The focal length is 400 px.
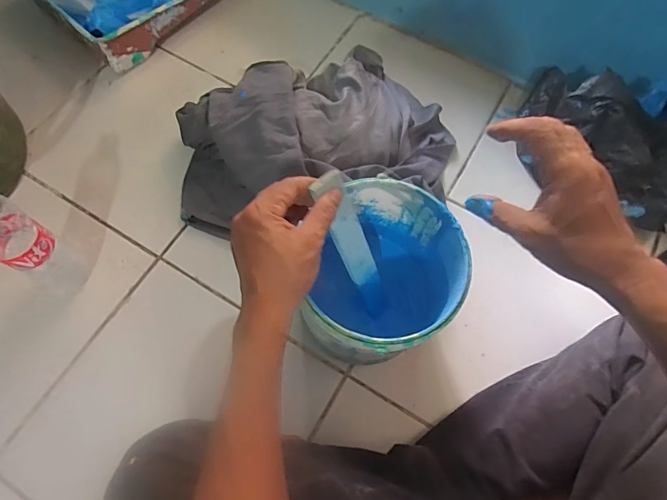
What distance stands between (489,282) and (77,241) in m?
0.587

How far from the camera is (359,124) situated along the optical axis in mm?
569

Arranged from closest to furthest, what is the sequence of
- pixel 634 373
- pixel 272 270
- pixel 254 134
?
pixel 272 270
pixel 634 373
pixel 254 134

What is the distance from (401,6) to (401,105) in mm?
226

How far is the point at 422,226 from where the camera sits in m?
0.481

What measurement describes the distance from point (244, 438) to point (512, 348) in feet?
1.316

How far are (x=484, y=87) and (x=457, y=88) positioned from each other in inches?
1.89

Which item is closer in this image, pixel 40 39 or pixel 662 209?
pixel 662 209

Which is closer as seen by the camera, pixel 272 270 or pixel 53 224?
pixel 272 270

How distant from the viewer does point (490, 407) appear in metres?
0.496

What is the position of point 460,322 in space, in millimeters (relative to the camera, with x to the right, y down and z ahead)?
(175, 101, 561)

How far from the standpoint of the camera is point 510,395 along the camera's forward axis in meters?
0.492

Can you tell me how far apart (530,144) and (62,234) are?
598 millimetres

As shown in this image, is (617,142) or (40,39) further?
(40,39)

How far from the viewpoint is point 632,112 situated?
1.801 ft

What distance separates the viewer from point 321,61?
71.4cm

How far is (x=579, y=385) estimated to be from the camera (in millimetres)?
444

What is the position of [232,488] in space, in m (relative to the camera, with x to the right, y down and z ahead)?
(-0.070, 0.166, 0.282)

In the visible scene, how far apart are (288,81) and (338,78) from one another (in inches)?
3.27

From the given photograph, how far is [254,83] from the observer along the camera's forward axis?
1.810 feet

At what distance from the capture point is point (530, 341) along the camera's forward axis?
55.3 centimetres

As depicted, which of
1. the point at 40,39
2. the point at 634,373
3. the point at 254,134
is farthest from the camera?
the point at 40,39

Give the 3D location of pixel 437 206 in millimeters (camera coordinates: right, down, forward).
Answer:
(110, -47, 431)
